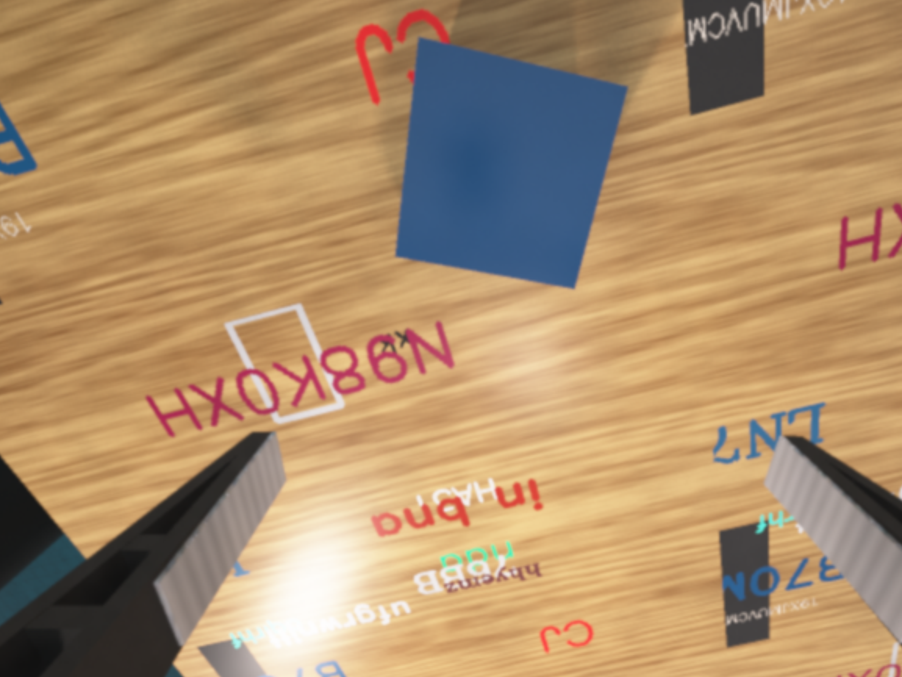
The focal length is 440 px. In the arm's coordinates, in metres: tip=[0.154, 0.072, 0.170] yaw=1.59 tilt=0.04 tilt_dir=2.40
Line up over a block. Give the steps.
Block: pixel (504, 164)
Spot straight below the gripper: (499, 304)
Offset right in the image: about -0.003 m
Offset up in the image: about 0.057 m
Image right, in the arm's axes = (cos(yaw), sin(yaw)) = (cos(1.59), sin(1.59)) = (-0.019, 1.000)
Image up, in the arm's axes = (-sin(yaw), cos(yaw)) = (-1.000, -0.019)
Move = offset right * image right + offset up * image up = -0.003 * (-0.019, 1.000) + 0.057 * (-1.000, -0.019) = (-0.057, -0.004) m
Goal = tip + move = (0.154, 0.072) + (-0.057, -0.004) = (0.097, 0.068) m
Distance to move = sqrt((-0.057)^2 + (-0.004)^2) = 0.057 m
Already lined up (within 0.02 m)? 0.057 >= 0.02, so no
